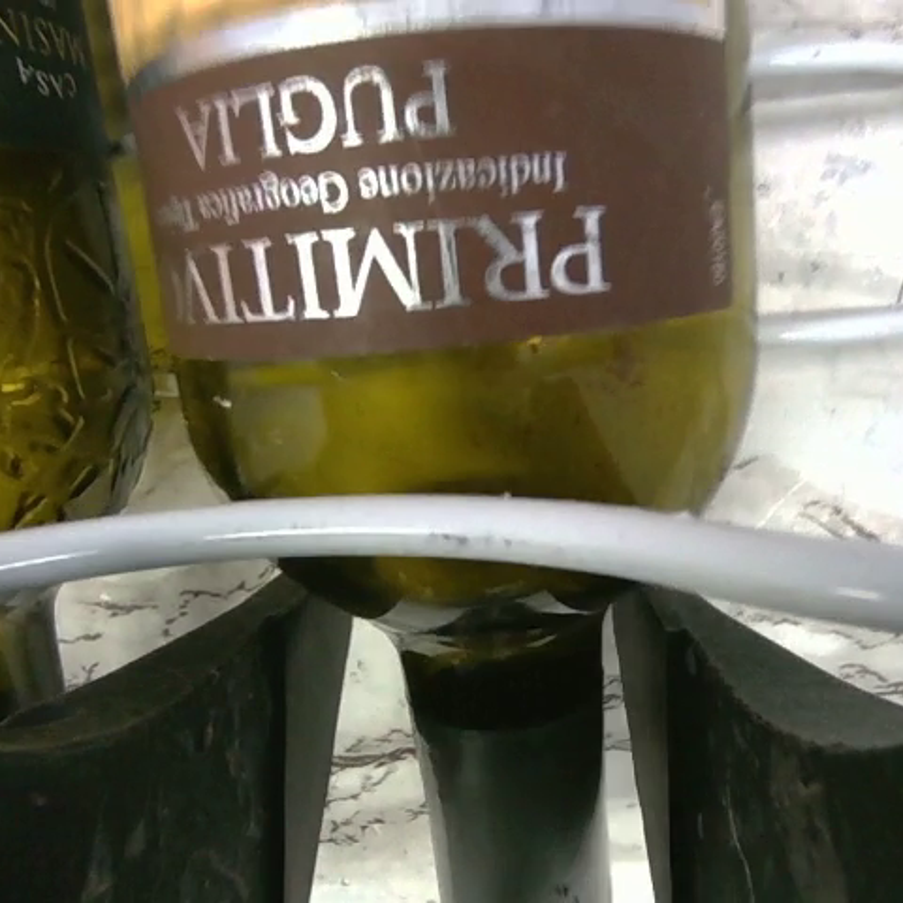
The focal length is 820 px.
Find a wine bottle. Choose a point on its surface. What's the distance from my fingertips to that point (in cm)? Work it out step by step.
Where the fingertips would meet: pixel (487, 560), depth ≈ 14.9 cm
Wine bottle: pixel (448, 177), depth ≈ 7.2 cm
Forward = object depth - fingertip depth = 7.2 - 14.9 = -7.7 cm
Right of the fingertips ≈ -0.1 cm
Down from the fingertips ≈ -4.4 cm
Total distance = √(forward² + right² + down²) = √((-7.7)² + (-0.1)² + (-4.4)²) = 8.9 cm
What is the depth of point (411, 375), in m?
0.077
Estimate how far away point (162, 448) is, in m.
0.168
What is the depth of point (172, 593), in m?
0.178
